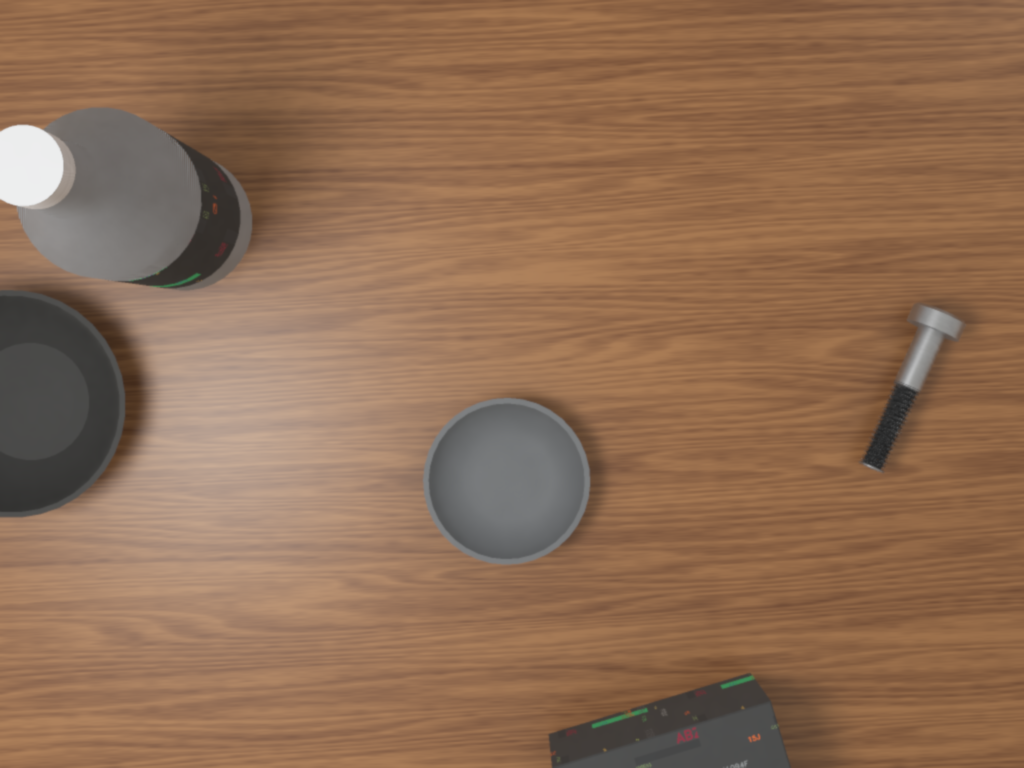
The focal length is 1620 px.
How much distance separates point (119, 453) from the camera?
2.984 ft

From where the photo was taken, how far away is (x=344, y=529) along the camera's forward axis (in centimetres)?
91.1

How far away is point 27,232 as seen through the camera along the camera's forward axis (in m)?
0.717

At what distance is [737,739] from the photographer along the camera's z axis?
0.841 m

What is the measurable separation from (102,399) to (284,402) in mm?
100

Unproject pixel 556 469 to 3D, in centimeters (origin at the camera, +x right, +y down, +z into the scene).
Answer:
(2.5, 4.8, 90.5)

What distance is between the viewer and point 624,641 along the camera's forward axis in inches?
35.95

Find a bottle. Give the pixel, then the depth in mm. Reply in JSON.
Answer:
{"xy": [124, 201], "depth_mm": 681}

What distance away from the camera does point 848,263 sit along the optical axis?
2.977ft

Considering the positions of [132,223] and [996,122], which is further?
[996,122]

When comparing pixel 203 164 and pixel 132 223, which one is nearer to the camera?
pixel 132 223

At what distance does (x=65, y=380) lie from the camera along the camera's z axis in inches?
35.60

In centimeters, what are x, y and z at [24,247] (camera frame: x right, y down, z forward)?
(-27.3, -7.6, 90.6)

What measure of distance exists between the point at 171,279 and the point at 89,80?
0.167 meters

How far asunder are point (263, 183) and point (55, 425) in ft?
0.585

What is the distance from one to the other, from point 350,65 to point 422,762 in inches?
15.51

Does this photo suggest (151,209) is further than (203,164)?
No

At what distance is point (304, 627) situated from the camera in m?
0.913
